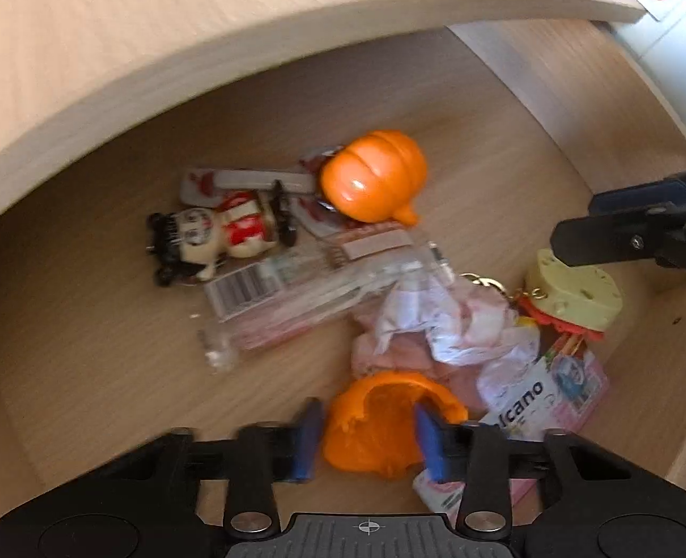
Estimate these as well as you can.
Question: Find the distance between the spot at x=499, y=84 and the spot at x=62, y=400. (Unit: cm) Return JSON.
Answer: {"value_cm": 35.0}

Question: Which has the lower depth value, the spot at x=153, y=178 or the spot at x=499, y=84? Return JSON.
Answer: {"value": "spot at x=153, y=178"}

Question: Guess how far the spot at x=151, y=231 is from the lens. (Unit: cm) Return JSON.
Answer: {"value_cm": 17.6}

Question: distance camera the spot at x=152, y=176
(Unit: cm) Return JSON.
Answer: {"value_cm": 18.6}

